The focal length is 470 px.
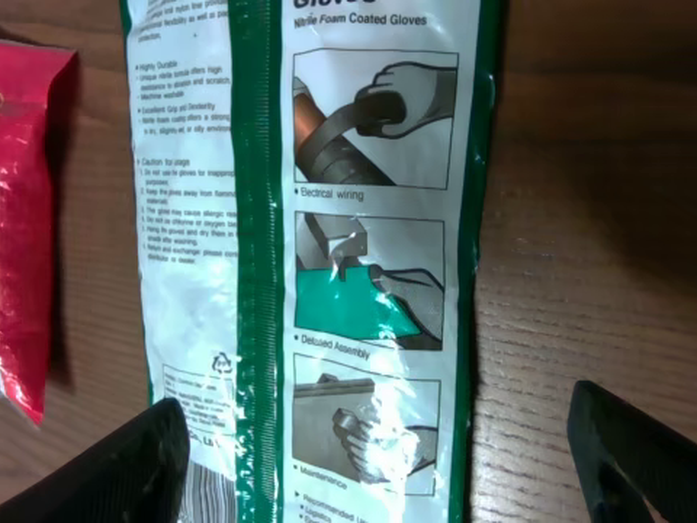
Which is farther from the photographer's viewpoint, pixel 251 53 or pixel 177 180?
pixel 177 180

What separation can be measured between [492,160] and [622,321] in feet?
0.189

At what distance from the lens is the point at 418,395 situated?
0.139 metres

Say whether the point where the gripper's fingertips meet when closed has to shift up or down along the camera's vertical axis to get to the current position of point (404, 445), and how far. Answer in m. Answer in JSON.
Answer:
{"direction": "down", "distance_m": 0.022}

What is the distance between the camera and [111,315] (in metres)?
0.209

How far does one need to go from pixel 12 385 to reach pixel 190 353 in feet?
0.311

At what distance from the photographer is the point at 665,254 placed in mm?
120

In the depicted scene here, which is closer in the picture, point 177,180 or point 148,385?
point 177,180

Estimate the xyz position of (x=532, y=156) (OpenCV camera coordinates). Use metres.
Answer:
(0.052, -0.030, 0.130)

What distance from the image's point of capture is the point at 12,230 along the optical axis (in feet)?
0.638

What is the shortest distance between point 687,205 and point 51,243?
23.8 centimetres

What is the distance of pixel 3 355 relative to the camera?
204 mm

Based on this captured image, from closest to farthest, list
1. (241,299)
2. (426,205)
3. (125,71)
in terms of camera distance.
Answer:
(426,205) → (241,299) → (125,71)

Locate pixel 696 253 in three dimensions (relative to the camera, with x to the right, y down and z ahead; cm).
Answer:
(9.0, -0.2, 11.7)

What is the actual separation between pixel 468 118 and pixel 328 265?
58 millimetres

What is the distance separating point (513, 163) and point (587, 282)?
3.9cm

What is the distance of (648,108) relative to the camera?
0.117 metres

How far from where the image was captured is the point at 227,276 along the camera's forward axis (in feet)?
0.537

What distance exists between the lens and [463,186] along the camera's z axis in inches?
5.24

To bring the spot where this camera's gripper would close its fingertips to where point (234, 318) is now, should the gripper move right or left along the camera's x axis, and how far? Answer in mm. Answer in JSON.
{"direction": "left", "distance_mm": 43}

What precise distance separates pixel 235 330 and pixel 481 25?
12.2 cm

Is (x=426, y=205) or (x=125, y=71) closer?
(x=426, y=205)

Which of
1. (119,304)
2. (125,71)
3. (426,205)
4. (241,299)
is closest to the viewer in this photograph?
(426,205)

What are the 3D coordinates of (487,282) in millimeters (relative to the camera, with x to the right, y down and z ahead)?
(42, 6, 141)

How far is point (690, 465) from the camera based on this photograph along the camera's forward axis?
6.1 cm

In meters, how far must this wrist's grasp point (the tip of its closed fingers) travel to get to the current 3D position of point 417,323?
0.048

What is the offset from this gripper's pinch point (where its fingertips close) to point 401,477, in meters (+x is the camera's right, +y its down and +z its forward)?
(0.013, 0.033, 0.051)
